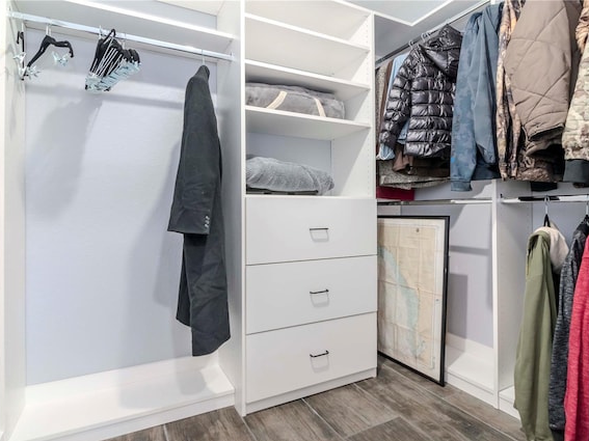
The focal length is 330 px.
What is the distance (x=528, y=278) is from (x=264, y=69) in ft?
4.41

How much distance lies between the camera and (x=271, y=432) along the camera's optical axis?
1284 mm

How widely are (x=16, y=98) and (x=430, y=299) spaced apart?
6.45ft

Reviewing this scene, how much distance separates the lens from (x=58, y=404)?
4.40ft

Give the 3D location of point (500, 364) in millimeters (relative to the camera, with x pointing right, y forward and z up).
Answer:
(870, 1438, -612)

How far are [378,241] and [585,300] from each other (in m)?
0.99

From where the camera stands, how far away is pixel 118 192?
4.95ft

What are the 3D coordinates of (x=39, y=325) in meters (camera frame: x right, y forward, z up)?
(-1.07, 1.36, -0.44)

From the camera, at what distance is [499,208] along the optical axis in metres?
1.45

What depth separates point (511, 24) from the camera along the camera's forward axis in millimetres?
1282

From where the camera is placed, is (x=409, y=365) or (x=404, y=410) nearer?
(x=404, y=410)

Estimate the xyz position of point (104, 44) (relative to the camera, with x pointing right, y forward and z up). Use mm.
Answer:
(-695, 1194, 644)

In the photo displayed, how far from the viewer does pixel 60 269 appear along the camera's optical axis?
4.58ft

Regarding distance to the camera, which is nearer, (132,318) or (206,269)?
(206,269)

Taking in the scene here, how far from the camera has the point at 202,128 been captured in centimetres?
128

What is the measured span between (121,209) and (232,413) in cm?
103

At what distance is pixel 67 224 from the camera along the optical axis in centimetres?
141

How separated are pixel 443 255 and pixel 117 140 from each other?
1616mm

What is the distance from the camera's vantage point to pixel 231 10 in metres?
1.52

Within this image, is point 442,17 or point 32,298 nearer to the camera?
point 32,298

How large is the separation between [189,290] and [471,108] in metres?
1.34
